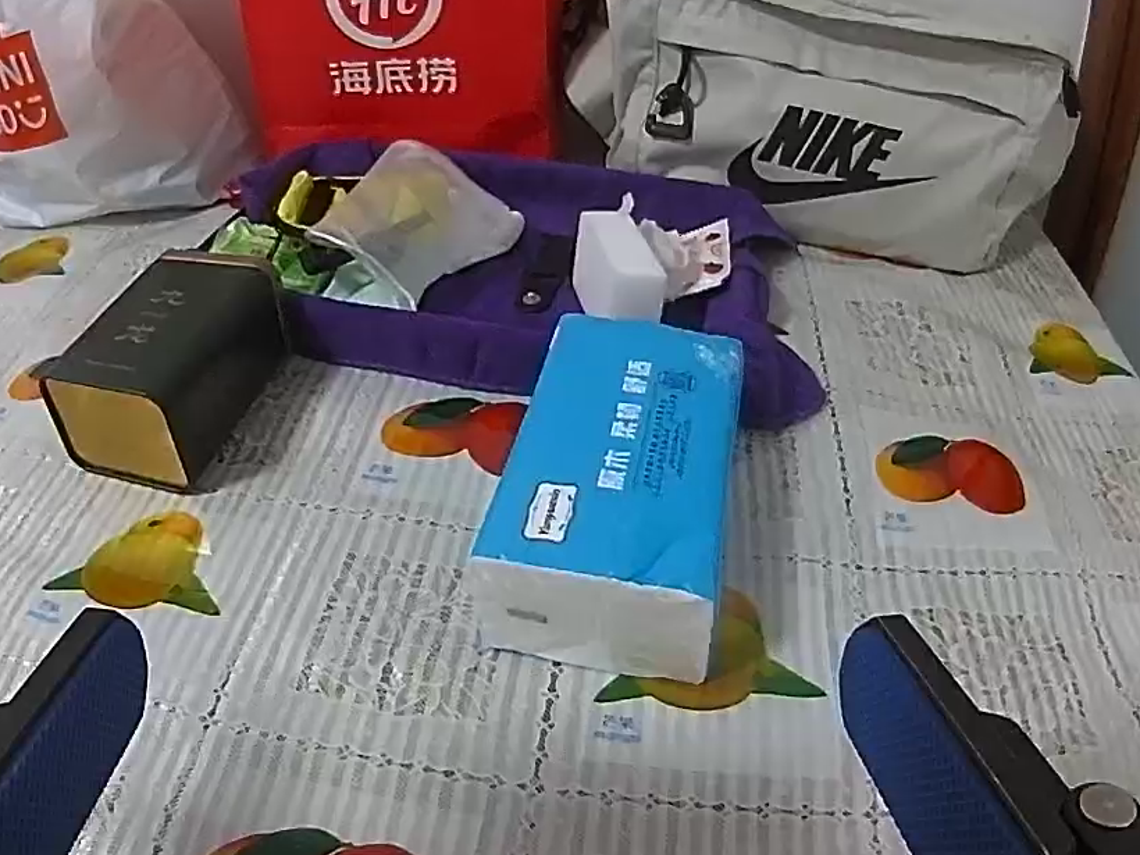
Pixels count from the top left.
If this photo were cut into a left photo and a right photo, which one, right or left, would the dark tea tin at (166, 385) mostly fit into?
left
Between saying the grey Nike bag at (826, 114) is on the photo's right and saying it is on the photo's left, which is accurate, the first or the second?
the first
